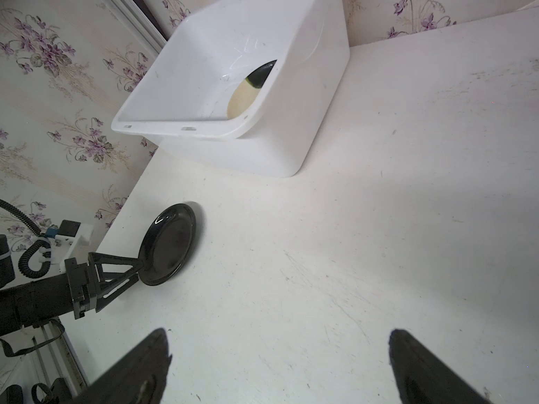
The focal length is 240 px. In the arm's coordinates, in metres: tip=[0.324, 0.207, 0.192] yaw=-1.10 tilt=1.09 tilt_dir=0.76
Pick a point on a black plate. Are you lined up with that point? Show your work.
Black plate: pixel (171, 233)
Spot straight below the gripper: (365, 350)
Gap right in the image ≈ -0.328 m
Gap up in the image ≈ 0.195 m
Image right, in the arm's axes = (cos(yaw), sin(yaw)) = (cos(-1.10), sin(-1.10)) = (0.454, -0.891)
Image up, in the arm's axes = (-sin(yaw), cos(yaw)) = (0.891, 0.454)
Move = gap right · image right + gap up · image up = -0.328 · (0.454, -0.891) + 0.195 · (0.891, 0.454) = (0.025, 0.381) m
Target = tip + move = (0.324, 0.207) + (0.025, 0.381) = (0.349, 0.588) m
Distance to move = √(0.025² + 0.381²) = 0.382 m
Lined up (within 0.02 m)? 0.382 ≥ 0.02, so no
